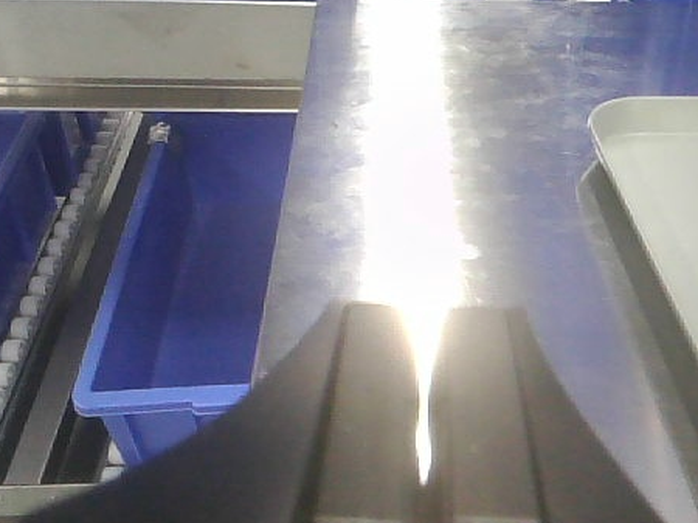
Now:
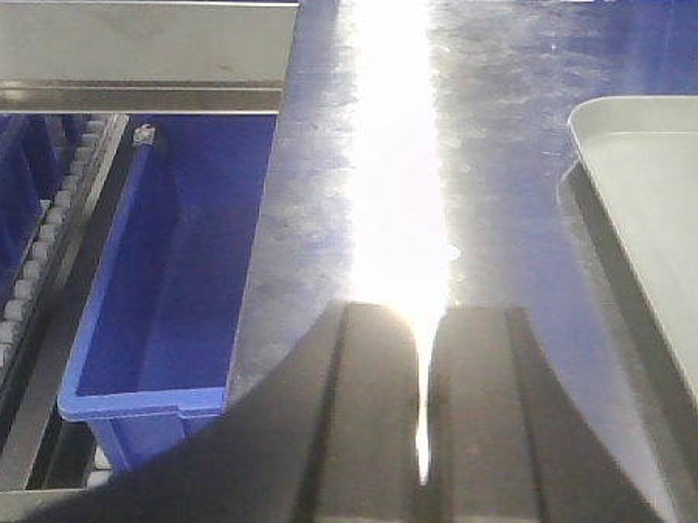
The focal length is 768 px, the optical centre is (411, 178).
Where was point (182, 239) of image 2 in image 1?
[195, 237]
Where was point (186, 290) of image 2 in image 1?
[200, 288]
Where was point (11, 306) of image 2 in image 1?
[26, 302]
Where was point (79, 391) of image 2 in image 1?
[94, 387]
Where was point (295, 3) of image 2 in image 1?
[313, 2]
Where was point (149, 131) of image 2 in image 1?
[164, 129]
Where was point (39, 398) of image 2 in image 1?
[53, 393]
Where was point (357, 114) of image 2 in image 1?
[372, 112]
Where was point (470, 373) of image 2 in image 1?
moved
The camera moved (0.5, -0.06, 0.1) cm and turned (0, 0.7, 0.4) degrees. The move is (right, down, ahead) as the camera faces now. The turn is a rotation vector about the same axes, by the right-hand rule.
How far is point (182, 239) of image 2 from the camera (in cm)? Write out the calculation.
Match in image 1: (195, 237)
Lens distortion: small
With the camera's turn undone = (195, 237) rotated by (0, -0.7, -0.4) degrees = (185, 239)
Disparity in x = 185 - 182 = 3 px, too small to triangulate
Estimated depth ≈ 112.0 cm
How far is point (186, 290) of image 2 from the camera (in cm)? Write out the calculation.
Match in image 1: (200, 288)
Lens distortion: small
With the camera's turn undone = (200, 288) rotated by (0, -0.7, -0.4) degrees = (191, 290)
Disparity in x = 191 - 186 = 5 px, too small to triangulate
Estimated depth ≈ 104.0 cm
